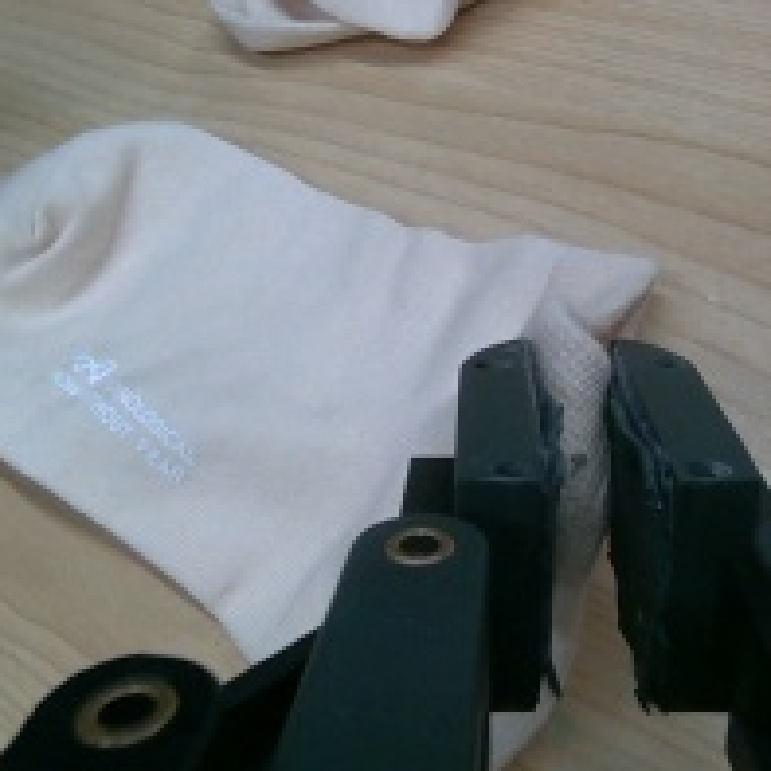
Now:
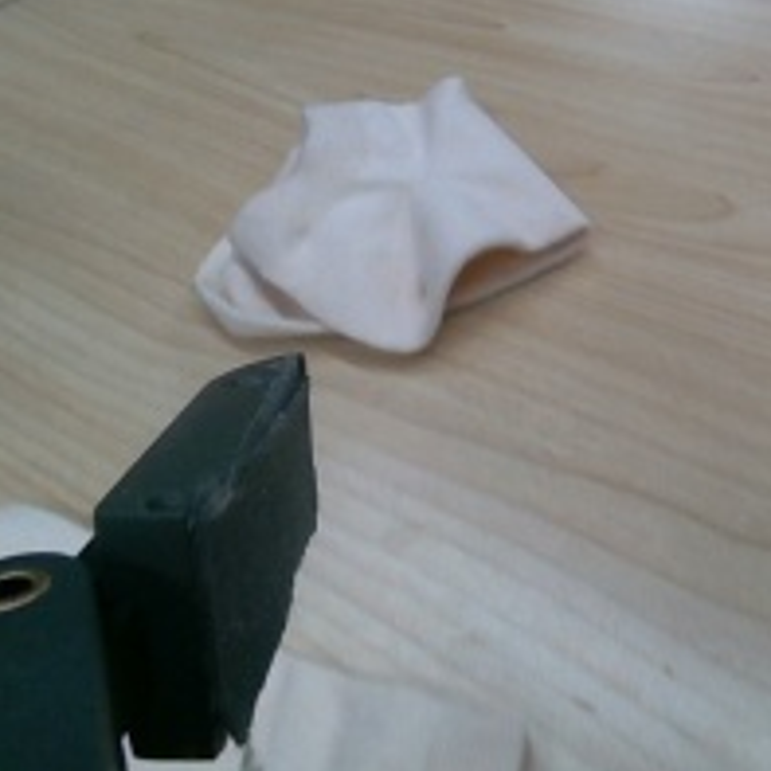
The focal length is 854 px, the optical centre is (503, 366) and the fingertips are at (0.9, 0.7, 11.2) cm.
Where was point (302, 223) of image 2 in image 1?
out of view
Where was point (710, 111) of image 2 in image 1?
out of view
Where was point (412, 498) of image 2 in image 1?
[437, 174]
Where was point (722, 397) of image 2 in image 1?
out of view
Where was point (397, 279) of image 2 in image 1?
out of view
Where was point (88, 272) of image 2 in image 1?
[111, 23]
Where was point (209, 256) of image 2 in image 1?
out of view
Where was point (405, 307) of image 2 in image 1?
out of view
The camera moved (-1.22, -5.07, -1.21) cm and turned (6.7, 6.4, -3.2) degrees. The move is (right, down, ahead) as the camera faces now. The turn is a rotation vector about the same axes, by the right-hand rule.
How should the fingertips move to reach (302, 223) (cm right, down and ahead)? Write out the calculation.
In image 1: out of view, so can't triangulate
Estimated depth ≈ 22.5 cm
Right of the camera = (x − centre x) × depth / focal length = (302 − 503) × 22.5 / 854 = -5.3 cm
Down from the camera = (y − centre y) × depth / focal length = (223 − 366) × 22.5 / 854 = -3.8 cm
Offset = (right, down, depth) − fingertips = (-5.3, -3.8, 22.5) − (0.9, 0.7, 11.2) = (-6.2, -4.5, 11.3) cm
If I closed now, would that point be between the fingertips? no
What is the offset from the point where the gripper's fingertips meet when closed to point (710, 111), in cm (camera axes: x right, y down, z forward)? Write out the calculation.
In image 1: out of view, so can't triangulate
Estimated depth ≈ 27.0 cm
Right of the camera = (x − centre x) × depth / focal length = (710 − 503) × 27.0 / 854 = 6.5 cm
Down from the camera = (y − centre y) × depth / focal length = (111 − 366) × 27.0 / 854 = -8.1 cm
Offset = (right, down, depth) − fingertips = (6.5, -8.1, 27.0) − (0.9, 0.7, 11.2) = (5.6, -8.8, 15.8) cm
If I closed now, would that point be between the fingertips? no
